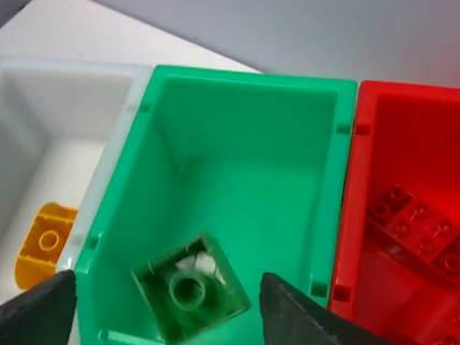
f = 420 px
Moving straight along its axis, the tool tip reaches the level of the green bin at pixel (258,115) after 14.0 centimetres.
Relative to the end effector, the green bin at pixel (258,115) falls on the right.
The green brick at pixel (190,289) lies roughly 1.2 centimetres from the fingertips.
